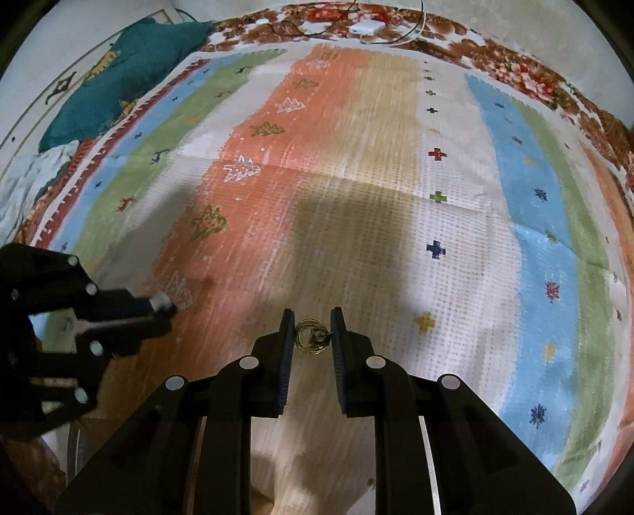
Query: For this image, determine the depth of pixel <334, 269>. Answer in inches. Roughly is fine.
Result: 7 inches
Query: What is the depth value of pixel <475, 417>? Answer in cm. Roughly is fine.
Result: 5 centimetres
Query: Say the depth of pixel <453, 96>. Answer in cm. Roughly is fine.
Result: 28 centimetres
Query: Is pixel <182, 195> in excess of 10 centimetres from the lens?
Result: Yes
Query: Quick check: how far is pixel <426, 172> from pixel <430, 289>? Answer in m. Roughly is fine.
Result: 0.12 metres
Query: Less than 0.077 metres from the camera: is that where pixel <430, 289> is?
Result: No
